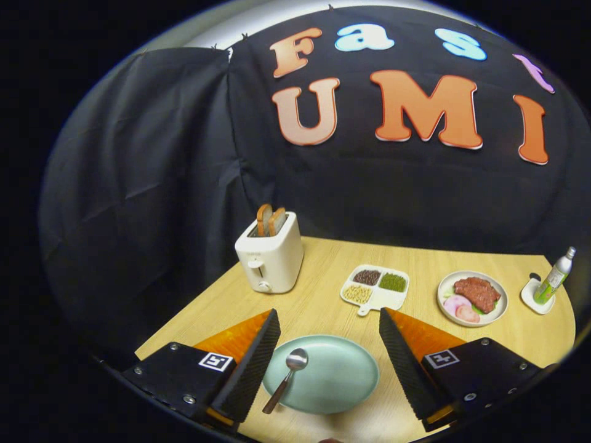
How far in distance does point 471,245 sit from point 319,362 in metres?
0.679

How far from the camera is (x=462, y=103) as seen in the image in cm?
34.1

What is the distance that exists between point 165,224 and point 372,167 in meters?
0.874

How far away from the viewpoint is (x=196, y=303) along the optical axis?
516 millimetres

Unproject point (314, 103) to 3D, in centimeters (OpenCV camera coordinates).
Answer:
(5.0, -50.2, 62.7)

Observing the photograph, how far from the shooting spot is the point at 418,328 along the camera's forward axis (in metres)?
0.090

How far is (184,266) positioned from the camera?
865mm

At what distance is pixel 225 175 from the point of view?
36.88 inches

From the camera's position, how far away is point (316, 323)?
411 mm

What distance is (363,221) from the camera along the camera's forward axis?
0.753 metres

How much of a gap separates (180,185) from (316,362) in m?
0.884

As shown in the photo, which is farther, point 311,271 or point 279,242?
point 311,271

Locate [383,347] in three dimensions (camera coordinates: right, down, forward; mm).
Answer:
(163, 293, 299)

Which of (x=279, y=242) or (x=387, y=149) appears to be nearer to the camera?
(x=279, y=242)

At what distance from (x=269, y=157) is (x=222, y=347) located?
0.884 meters

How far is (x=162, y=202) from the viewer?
72.1cm
